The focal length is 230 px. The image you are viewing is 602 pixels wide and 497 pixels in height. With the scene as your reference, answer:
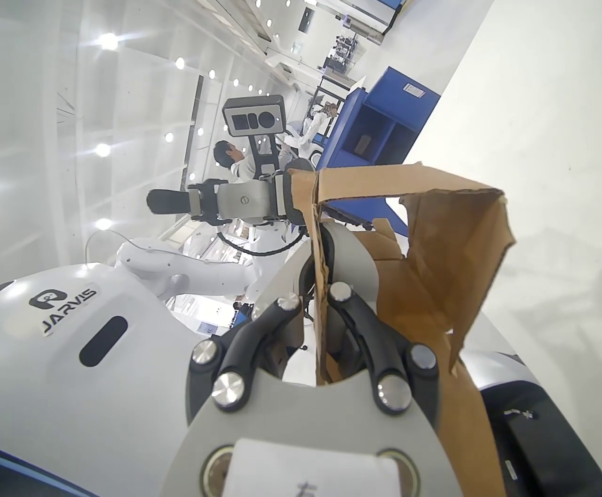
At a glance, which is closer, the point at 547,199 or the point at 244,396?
the point at 244,396

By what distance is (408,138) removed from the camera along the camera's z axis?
117.4cm

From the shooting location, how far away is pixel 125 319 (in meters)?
0.27

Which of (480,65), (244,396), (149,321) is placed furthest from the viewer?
(480,65)

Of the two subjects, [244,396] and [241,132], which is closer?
[244,396]

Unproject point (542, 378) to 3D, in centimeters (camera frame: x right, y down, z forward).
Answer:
(22.5, 14.2, 20.7)

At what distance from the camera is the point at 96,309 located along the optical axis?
0.24 m

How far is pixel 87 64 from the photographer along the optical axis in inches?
100.59

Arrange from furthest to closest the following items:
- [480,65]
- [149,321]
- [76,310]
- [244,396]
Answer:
[480,65]
[149,321]
[76,310]
[244,396]

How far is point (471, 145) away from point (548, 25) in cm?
22.9

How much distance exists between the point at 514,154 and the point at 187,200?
44.5cm

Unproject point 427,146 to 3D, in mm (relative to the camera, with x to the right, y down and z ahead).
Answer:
(289, -223, 566)

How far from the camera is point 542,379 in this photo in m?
0.21

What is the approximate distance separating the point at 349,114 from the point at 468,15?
207.3 cm

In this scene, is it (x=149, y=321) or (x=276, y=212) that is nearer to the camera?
(x=276, y=212)

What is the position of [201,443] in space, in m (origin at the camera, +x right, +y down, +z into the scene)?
(-0.026, 0.049, 0.048)

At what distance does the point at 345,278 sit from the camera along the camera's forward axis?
0.10 metres

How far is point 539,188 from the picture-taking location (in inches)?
10.95

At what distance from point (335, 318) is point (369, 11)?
233.94 inches

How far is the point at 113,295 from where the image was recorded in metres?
0.27

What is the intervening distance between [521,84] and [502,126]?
0.263ft

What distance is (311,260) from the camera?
4.18 inches

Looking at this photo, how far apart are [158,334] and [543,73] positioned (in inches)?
27.23
